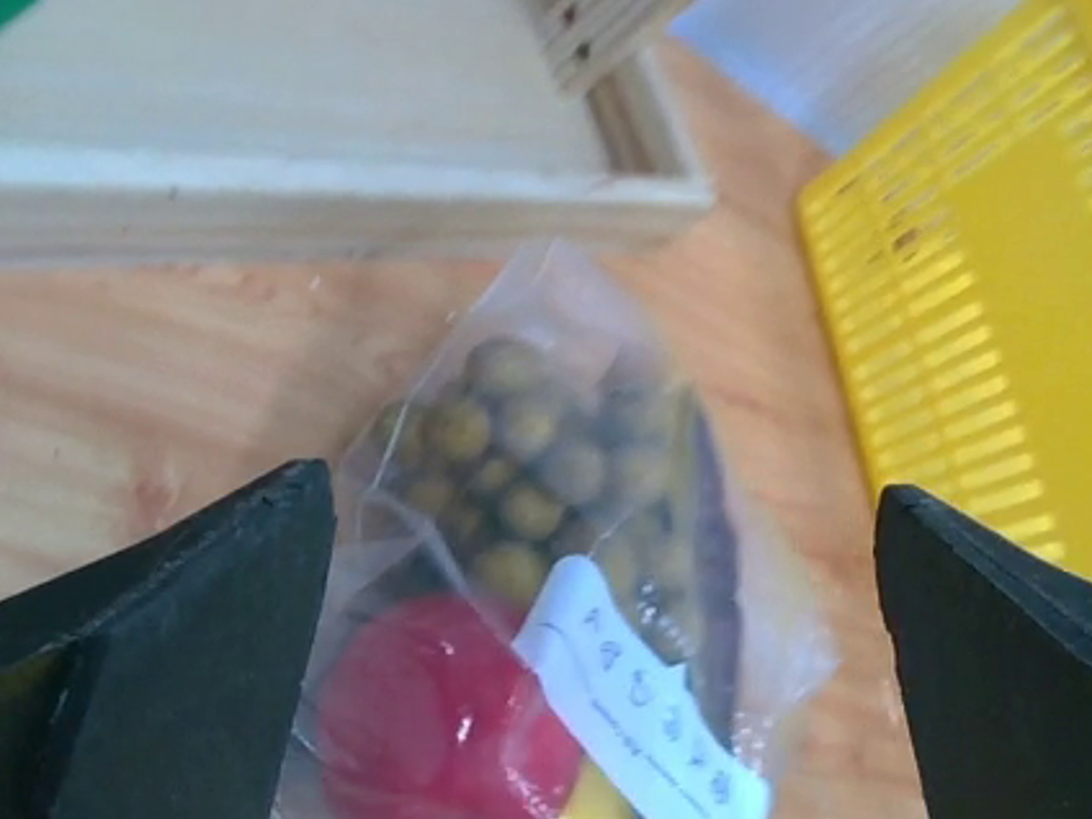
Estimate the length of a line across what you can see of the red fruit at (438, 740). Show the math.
True span ≈ 6.2 cm
Opposite edges: (325, 791), (542, 695)
Span in pixels = √((542 − 325)² + (791 − 695)²) = 237 px
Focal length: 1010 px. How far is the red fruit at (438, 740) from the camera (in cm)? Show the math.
Depth = focal length × true span ÷ span in pixels = 1010 × 6.2 ÷ 237 = 26.4 cm
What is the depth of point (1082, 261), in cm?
50.9
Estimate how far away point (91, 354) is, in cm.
33.4
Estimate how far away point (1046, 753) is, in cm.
9.1
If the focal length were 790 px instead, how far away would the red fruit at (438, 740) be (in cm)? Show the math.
Depth = focal length × true span ÷ span in pixels = 790 × 6.2 ÷ 237 = 20.7 cm
